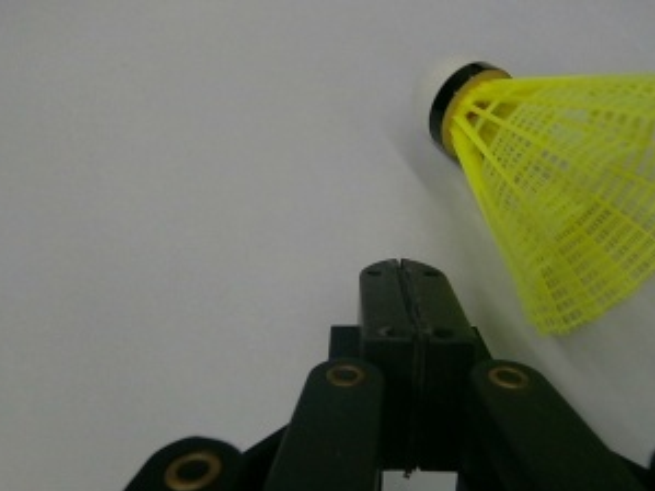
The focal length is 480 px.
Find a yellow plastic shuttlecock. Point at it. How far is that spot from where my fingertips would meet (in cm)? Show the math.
Where the fingertips would meet: pixel (387, 290), depth ≈ 11.2 cm
Yellow plastic shuttlecock: pixel (601, 156), depth ≈ 8.5 cm
Forward = object depth − fingertip depth = 8.5 − 11.2 = -2.7 cm
Right of the fingertips ≈ 3.6 cm
Down from the fingertips ≈ -2.6 cm
Total distance = √(forward² + right² + down²) = √((-2.7)² + 3.6² + (-2.6)²) = 5.2 cm
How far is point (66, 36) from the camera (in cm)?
20.0
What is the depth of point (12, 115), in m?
0.186
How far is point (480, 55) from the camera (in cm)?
16.1
